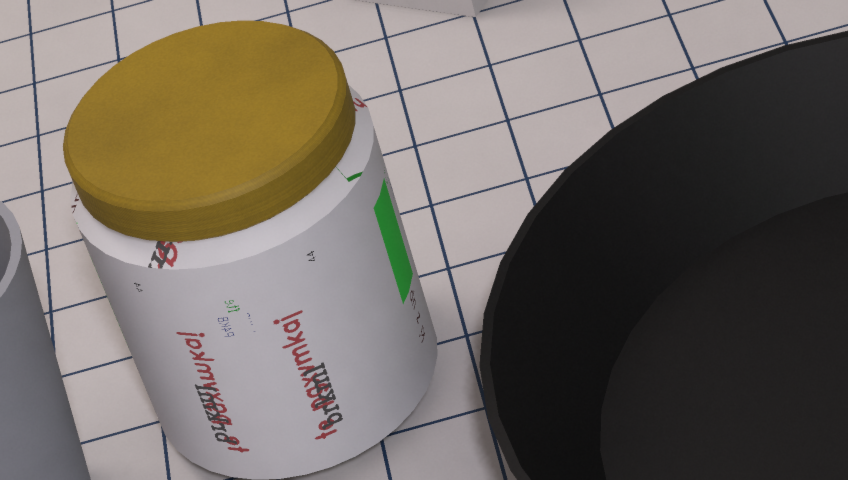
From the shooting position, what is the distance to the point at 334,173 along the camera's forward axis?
0.660 m

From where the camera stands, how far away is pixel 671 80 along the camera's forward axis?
812 millimetres

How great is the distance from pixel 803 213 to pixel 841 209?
12mm

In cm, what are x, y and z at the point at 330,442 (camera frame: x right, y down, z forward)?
(-2.7, 5.9, 69.8)

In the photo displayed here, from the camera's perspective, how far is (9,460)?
0.668m

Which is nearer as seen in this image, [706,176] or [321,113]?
[321,113]

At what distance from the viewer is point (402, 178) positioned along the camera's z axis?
80.4 centimetres

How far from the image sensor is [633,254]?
72.7 cm

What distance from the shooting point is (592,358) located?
2.317ft

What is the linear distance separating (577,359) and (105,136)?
15.1cm

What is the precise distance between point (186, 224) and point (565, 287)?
0.124 meters

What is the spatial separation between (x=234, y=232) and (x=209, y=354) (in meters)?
0.042

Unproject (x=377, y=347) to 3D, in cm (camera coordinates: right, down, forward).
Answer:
(-1.3, 3.1, 69.0)

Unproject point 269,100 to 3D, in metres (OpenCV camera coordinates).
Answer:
(-0.043, -0.039, 0.664)

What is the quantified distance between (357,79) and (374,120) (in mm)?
26

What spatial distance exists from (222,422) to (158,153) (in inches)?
3.35

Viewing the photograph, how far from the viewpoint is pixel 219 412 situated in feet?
2.262

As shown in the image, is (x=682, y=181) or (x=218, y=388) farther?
(x=682, y=181)

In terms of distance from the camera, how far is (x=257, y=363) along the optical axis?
0.673 metres

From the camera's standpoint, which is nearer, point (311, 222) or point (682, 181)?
point (311, 222)

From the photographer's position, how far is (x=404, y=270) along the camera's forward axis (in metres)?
0.698
